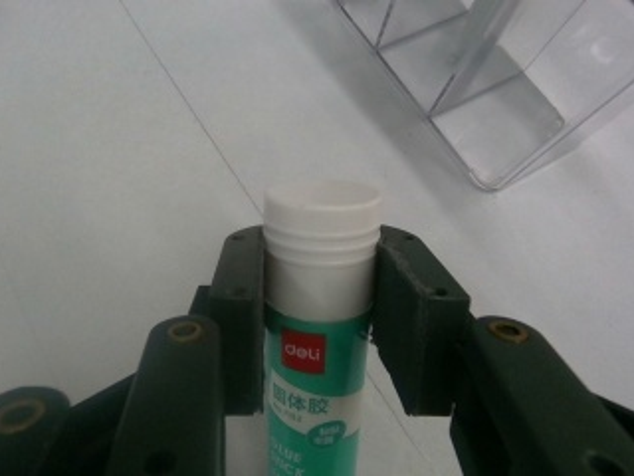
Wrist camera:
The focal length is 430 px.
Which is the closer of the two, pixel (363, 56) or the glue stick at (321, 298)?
The glue stick at (321, 298).
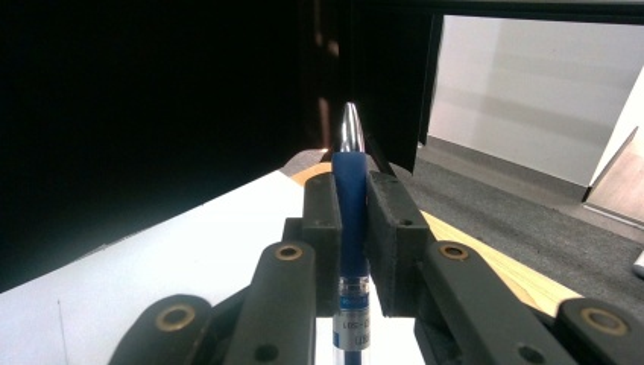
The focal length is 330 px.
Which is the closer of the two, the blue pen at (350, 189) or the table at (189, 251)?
The blue pen.
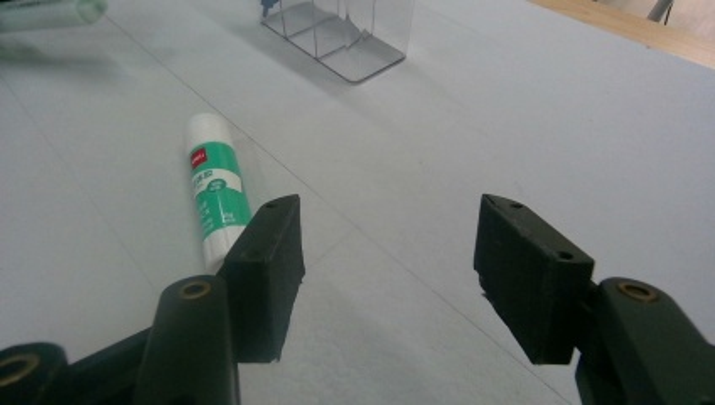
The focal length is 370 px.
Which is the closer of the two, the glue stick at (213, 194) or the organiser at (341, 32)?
The glue stick.
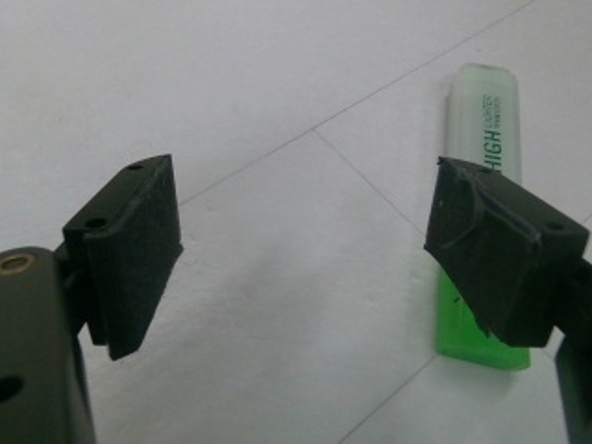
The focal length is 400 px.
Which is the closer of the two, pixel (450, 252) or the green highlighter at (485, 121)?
Pixel (450, 252).
